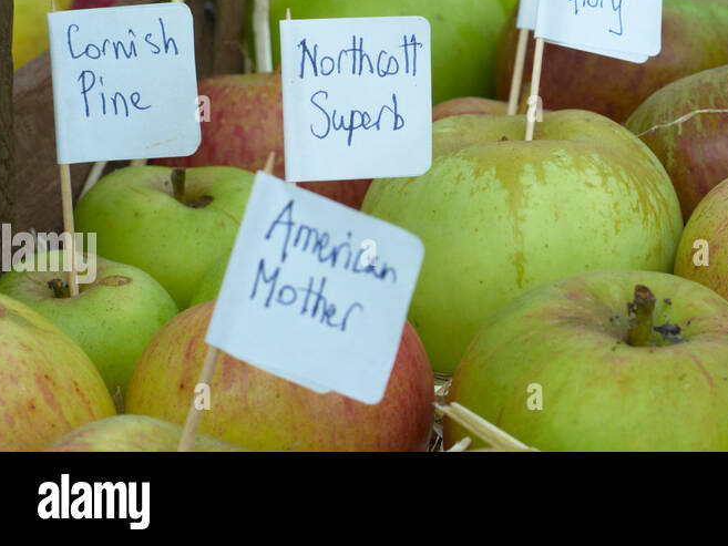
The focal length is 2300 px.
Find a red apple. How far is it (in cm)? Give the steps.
Location: (279, 399)
Edge pixels: (132, 377), (432, 420)
Span in the image = sqrt((432 - 132)**2 + (420 - 377)**2) = 303 px
Physical span ~ 6.9 cm
Distance from the camera = focal length * physical span / span in the image = 2300 * 6.9 / 303 = 52.4 cm
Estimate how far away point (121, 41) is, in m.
0.582
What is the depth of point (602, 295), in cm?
54.8
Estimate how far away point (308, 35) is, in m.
0.551
